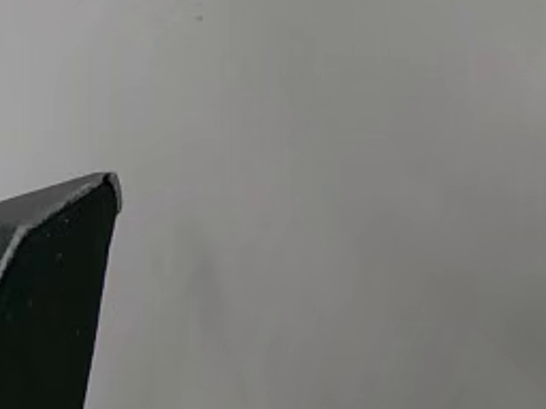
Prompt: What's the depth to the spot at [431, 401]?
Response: Approximately 4.5 in.

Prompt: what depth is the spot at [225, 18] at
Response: Depth: 6.6 in.

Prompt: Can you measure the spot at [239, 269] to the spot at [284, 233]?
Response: They're about 0.4 in apart.

